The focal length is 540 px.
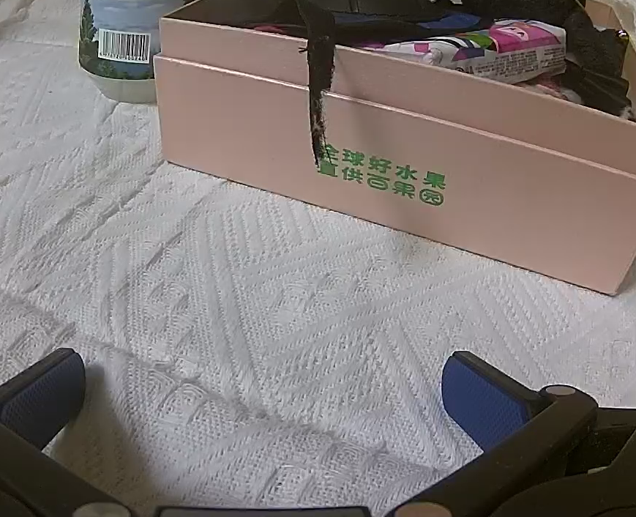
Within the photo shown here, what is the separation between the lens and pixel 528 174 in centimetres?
17.3

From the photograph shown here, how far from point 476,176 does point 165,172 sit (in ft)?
0.391

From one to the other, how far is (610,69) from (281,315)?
182mm

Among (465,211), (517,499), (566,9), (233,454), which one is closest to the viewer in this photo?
(517,499)

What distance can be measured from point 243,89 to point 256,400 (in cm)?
11.4

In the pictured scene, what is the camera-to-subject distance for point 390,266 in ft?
0.603

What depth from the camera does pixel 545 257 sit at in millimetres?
184

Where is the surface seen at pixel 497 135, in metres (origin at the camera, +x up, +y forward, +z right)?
(0.040, 0.171, 0.060)

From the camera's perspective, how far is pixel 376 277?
17.9cm

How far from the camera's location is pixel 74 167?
20.2 cm

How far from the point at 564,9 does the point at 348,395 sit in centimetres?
21.4

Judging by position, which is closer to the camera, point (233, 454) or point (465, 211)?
point (233, 454)

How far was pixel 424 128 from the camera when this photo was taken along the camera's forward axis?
0.585 ft

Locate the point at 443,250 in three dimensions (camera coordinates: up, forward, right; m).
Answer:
(0.003, 0.193, 0.045)

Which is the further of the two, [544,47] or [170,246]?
[544,47]

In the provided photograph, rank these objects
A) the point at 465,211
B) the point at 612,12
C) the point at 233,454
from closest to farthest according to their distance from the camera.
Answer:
the point at 233,454 < the point at 465,211 < the point at 612,12

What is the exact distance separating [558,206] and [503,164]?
2.5 cm

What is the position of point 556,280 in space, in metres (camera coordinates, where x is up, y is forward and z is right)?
(-0.009, 0.185, 0.087)

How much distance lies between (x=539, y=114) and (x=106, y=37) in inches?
8.13

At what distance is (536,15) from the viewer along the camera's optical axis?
0.236m

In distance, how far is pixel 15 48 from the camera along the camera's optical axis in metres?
0.330

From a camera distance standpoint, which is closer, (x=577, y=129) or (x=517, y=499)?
(x=517, y=499)

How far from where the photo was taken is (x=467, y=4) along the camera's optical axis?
25.1cm
